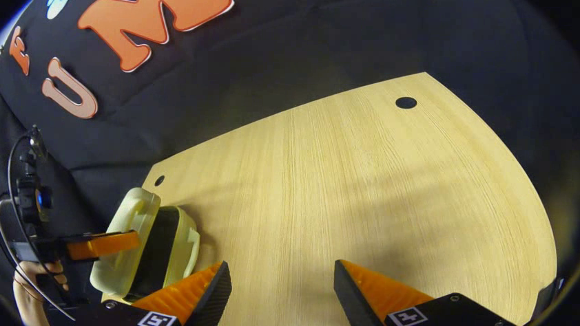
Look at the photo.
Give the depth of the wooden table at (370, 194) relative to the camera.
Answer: 37.0cm from the camera.
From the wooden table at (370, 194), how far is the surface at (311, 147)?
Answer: Close to 20.3cm.
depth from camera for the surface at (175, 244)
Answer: It's 36.6cm away.
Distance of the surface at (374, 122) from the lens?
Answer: Roughly 49.1cm.
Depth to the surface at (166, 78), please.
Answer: Estimated at 49.0cm.
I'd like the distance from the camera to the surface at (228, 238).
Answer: It's about 42.7cm away.
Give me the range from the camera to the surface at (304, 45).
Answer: It's 46.7cm away.
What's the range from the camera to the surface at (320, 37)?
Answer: That's 45.0cm.
